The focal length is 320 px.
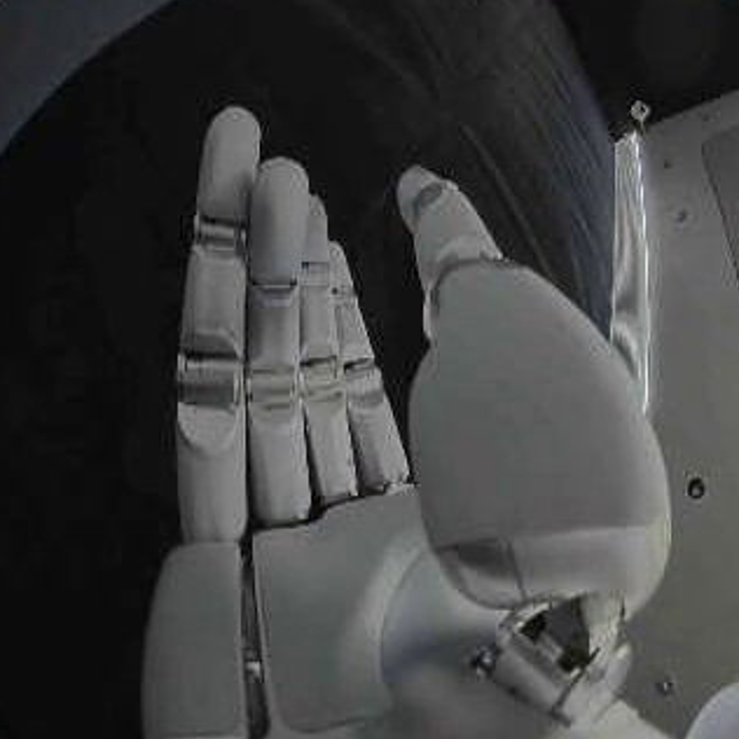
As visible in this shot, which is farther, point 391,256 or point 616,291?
point 616,291

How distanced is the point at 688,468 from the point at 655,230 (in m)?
1.37

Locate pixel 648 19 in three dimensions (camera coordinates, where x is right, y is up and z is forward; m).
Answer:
(2.056, 2.035, 1.166)

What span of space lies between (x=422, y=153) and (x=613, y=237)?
1.72m

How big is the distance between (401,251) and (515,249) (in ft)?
1.54

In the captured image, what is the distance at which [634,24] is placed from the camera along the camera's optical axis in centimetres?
126.2

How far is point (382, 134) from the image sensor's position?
0.62m

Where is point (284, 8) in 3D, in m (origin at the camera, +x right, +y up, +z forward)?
(-0.199, 0.574, 0.474)

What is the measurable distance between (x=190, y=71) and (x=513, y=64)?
120.9 cm

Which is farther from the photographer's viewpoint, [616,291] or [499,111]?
[616,291]

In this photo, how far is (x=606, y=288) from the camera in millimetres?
1423

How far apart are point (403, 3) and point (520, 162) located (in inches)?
23.12

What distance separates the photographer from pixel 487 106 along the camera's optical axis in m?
0.84

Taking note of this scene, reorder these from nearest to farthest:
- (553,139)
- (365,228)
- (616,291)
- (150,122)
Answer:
(150,122), (365,228), (553,139), (616,291)

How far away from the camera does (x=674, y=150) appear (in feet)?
4.98

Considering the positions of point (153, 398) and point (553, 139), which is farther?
point (553, 139)

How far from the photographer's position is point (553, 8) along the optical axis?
4.485 ft

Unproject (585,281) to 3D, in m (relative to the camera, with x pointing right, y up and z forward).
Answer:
(0.990, 0.299, 1.235)

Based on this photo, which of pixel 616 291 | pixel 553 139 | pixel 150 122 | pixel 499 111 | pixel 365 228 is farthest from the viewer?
pixel 616 291

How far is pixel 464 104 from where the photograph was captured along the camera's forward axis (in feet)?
2.54

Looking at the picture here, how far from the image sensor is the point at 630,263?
154.0 centimetres

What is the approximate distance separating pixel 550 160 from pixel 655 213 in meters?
1.38

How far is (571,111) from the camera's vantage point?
1.31 metres
